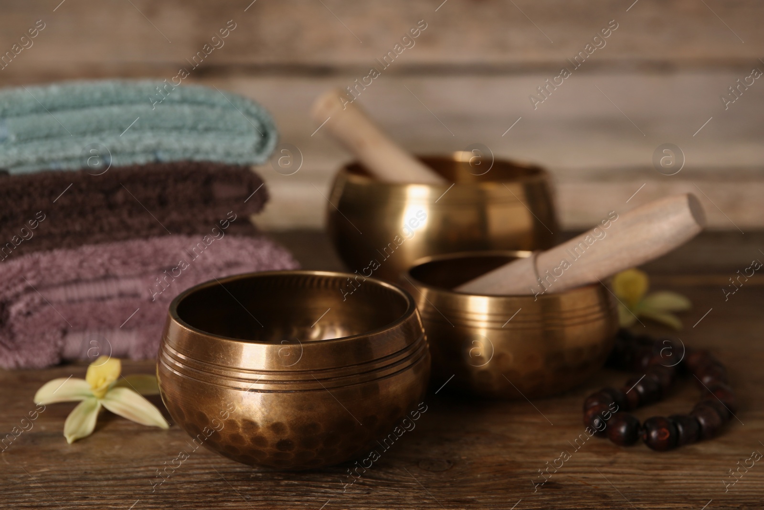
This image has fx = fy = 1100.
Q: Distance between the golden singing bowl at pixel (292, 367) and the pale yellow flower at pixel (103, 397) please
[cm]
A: 12.6 centimeters
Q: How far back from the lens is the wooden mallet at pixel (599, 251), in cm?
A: 51.0 centimeters
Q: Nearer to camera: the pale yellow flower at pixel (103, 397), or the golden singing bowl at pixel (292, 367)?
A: the golden singing bowl
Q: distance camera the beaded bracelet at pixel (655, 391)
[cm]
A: 52.5 centimeters
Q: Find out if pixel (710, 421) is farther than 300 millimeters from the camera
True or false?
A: true
